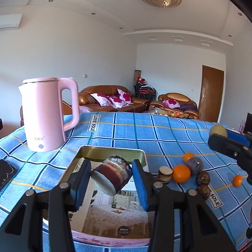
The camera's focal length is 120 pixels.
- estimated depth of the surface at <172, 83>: 387.0 cm
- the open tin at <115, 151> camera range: 26.8 cm
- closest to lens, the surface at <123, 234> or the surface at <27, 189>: the surface at <123, 234>
